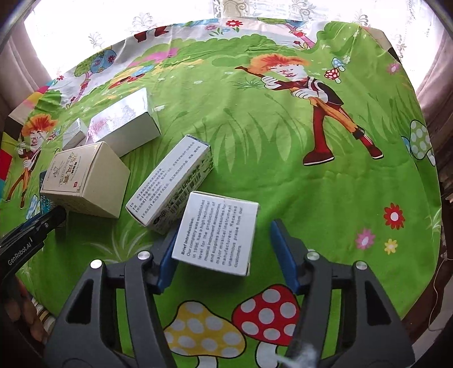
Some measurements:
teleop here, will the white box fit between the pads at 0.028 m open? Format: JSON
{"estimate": false}
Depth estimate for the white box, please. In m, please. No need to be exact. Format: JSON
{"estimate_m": 0.09}
